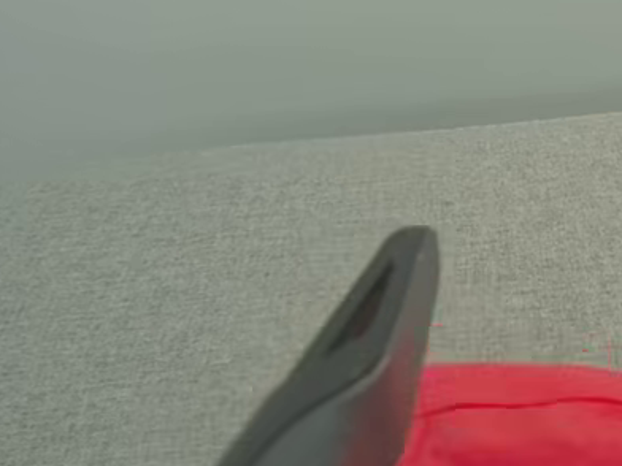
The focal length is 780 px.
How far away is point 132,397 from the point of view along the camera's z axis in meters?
0.247

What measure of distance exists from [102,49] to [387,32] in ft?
0.675

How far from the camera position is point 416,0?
0.539 m

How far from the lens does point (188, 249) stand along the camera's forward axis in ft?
0.931

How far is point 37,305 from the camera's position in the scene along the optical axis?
0.937 ft

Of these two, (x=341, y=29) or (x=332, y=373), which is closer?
(x=332, y=373)

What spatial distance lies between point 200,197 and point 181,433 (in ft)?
0.321

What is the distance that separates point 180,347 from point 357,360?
0.569ft

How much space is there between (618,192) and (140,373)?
0.525 ft

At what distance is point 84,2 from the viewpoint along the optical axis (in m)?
0.589

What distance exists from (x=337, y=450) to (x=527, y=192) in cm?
19.9

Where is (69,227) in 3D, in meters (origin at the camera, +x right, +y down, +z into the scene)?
(-0.082, -0.002, 0.311)

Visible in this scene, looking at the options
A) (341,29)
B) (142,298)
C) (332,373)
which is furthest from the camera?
(341,29)

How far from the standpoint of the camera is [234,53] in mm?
601

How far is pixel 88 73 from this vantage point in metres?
0.639

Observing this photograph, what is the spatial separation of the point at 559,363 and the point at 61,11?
1.616 ft

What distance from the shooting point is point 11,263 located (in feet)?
1.001

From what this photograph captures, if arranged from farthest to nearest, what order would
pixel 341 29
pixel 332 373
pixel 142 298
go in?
1. pixel 341 29
2. pixel 142 298
3. pixel 332 373

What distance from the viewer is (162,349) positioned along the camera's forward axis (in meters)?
0.256

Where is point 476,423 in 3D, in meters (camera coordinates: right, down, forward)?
(0.041, 0.048, 0.192)

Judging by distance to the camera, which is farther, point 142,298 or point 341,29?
point 341,29

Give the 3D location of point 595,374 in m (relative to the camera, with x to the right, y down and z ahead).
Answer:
(0.074, 0.039, 0.197)
